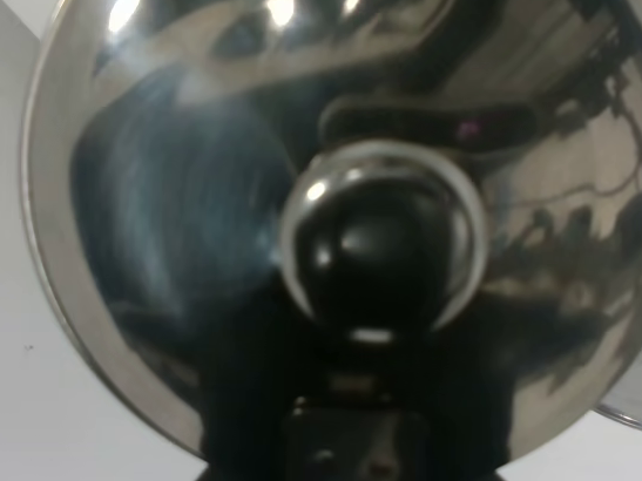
The point at (1, 359): how much farther than the point at (640, 460)? [cm] Digits only.
=> 9.7
I'd like the distance from the camera to the point at (8, 232). [cm] Digits only.
=> 47.2
Which has the larger depth value, the point at (605, 448) or the point at (87, 475)?
=> point at (87, 475)
Estimate how far the point at (41, 414) lies from the point at (0, 291) in the physical scene. [cm] Digits only.
=> 8.4
Along the viewing direction, how far away is the point at (41, 414)? [cm] Digits only.
=> 45.1
From this vantage point, how far off is the point at (0, 291)? [cm] Digits only.
=> 46.6
